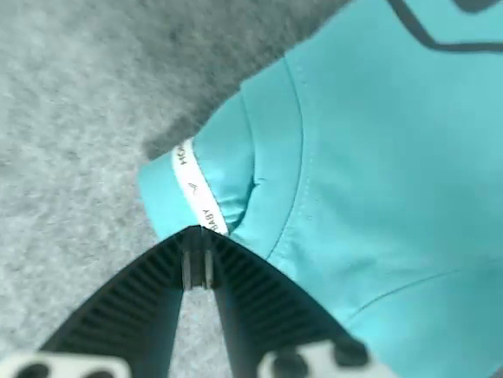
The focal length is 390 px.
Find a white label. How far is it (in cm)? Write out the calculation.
Position in the image: (193, 189)
Opposite edges: (185, 196), (208, 186)
Apparent span = √((208 − 185)² + (196 − 186)²) = 25 px
Physical span ≈ 1.1 cm
Distance = focal length × physical span ÷ apparent span = 390 × 1.1 ÷ 25 = 17.2 cm
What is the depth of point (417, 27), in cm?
15.5
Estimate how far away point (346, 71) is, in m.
0.162
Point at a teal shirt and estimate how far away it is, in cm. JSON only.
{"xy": [364, 177], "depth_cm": 16.7}
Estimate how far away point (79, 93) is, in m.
0.170
